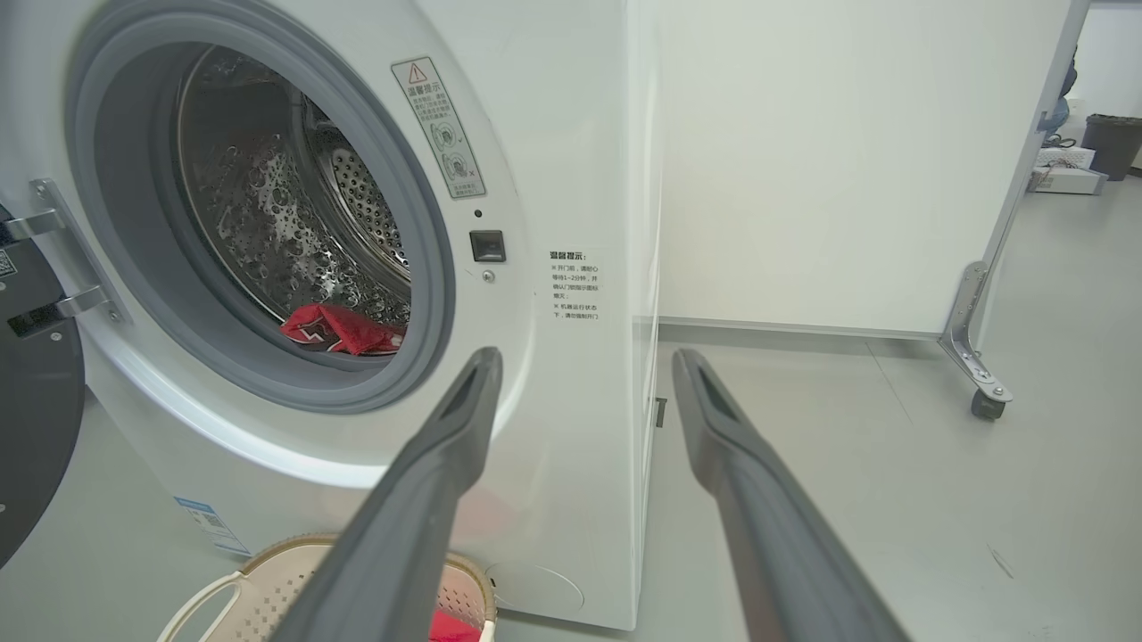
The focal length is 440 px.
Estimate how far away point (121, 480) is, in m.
0.692
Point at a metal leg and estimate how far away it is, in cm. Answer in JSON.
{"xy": [993, 395], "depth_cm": 68.5}
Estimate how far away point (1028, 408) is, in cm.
70.6
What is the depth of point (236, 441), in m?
0.415
